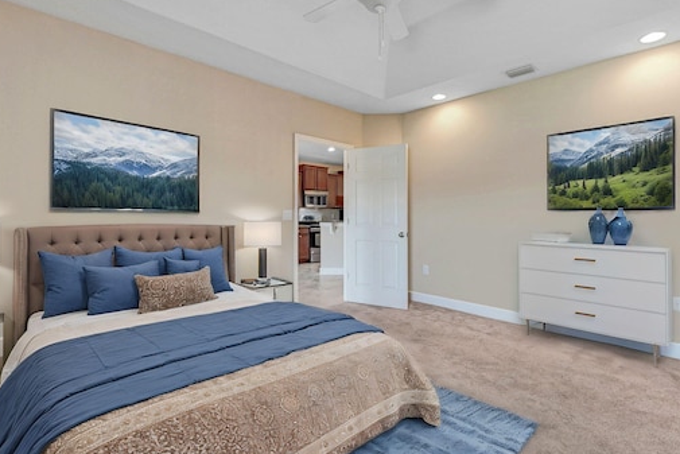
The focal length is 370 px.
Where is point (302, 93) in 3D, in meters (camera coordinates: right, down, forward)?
(-0.44, -1.62, 4.42)

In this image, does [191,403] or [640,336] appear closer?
[191,403]

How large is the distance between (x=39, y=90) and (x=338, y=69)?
248cm

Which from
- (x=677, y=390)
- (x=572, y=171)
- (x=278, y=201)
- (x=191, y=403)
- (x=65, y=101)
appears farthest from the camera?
(x=278, y=201)

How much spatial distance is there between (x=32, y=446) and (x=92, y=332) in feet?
3.14

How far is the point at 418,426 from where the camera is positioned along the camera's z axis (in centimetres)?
214

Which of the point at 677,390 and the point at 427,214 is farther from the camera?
the point at 427,214

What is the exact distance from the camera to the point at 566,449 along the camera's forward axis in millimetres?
1915

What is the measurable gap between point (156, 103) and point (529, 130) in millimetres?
3730

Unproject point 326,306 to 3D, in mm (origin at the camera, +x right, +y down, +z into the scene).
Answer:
(-154, 1017, 4944)

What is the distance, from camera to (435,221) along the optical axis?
4.81 m

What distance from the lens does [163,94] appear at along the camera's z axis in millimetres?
3434

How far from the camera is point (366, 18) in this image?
342 centimetres

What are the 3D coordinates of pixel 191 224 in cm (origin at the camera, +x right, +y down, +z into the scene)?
(-140, -4, 368)

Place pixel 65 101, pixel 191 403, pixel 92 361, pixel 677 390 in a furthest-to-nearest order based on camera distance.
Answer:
pixel 65 101, pixel 677 390, pixel 92 361, pixel 191 403

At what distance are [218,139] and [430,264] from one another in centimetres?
300

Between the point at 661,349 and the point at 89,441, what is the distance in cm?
398

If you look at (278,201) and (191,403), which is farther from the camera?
(278,201)

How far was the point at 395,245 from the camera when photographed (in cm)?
475

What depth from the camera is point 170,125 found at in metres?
3.49

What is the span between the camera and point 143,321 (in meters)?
2.41

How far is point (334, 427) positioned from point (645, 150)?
11.2 feet

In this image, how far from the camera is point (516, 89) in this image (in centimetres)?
393
